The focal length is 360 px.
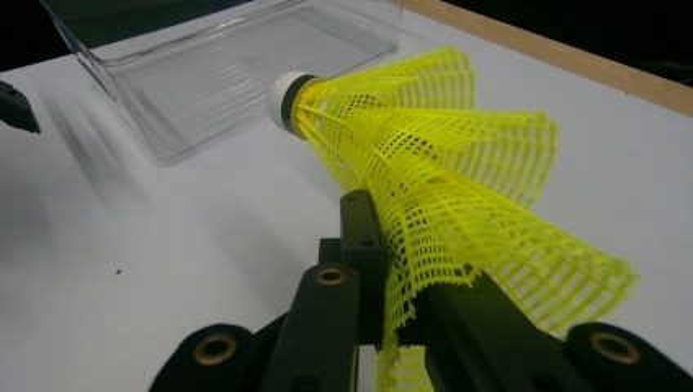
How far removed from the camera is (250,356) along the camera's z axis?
54mm

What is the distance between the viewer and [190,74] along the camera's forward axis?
1.077ft

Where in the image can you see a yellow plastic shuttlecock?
(425,154)

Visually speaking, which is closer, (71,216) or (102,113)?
(71,216)

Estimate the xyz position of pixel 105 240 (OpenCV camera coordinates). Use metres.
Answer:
(-0.141, 0.026, 0.207)

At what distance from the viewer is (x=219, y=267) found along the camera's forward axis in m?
0.195

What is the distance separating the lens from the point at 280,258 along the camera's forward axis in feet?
0.650

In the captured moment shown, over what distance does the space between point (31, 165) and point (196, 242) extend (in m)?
0.151

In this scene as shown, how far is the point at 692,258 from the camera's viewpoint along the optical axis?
196mm

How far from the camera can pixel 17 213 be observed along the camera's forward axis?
0.221 meters

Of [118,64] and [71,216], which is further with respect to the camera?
[71,216]

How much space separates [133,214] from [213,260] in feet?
0.220

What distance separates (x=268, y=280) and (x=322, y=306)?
5.32 inches

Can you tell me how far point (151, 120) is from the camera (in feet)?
0.922

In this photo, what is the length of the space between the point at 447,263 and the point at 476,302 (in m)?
0.011

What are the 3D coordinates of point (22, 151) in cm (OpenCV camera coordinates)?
(-23.9, -3.3, 26.0)

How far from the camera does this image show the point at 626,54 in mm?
1433

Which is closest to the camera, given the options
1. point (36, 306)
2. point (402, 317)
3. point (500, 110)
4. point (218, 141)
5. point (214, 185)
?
point (402, 317)
